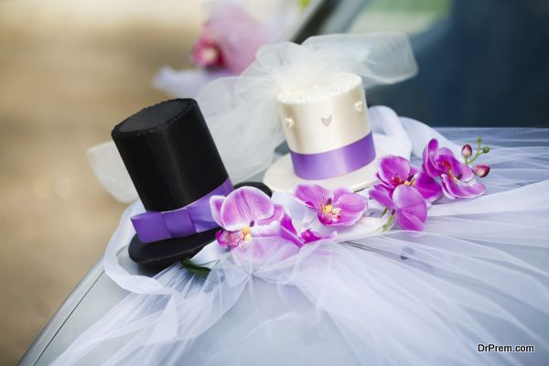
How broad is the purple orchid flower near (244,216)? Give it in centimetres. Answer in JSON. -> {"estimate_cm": 7.3}
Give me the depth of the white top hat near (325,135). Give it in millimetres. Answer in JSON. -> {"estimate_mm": 938}
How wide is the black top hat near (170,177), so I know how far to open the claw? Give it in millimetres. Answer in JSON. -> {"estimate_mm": 178}
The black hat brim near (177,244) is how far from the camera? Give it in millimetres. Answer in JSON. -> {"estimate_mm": 925}
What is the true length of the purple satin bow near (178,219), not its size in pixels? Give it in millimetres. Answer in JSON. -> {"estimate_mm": 120}
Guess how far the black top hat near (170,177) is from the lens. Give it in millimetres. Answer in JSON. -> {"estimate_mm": 895}
